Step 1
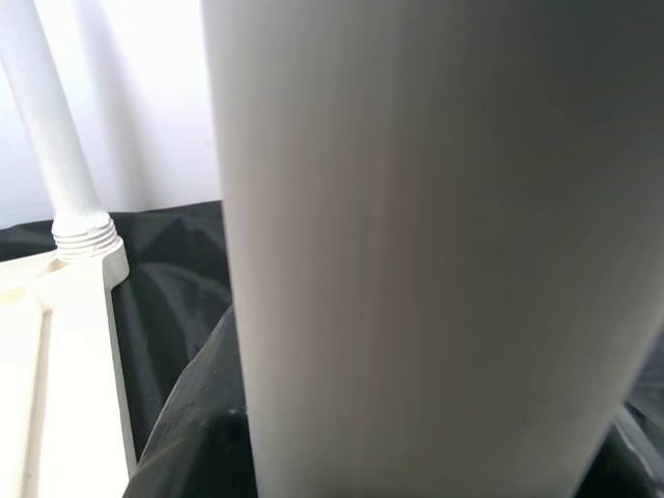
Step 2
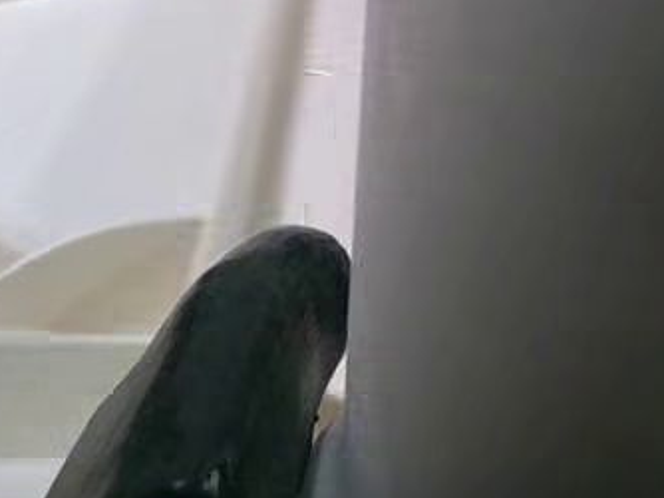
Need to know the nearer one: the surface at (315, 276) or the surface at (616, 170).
The surface at (616, 170) is in front.
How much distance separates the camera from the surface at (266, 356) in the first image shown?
6.0 cm from the camera.
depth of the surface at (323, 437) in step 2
I'd say 7.1 cm.
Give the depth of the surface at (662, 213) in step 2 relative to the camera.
Somewhere near 4.9 cm.
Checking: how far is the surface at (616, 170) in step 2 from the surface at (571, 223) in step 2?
Best guess: 0.5 cm.
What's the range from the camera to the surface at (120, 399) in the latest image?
Close to 6.9 cm.
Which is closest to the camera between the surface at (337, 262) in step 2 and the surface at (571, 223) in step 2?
The nearer one is the surface at (571, 223) in step 2.
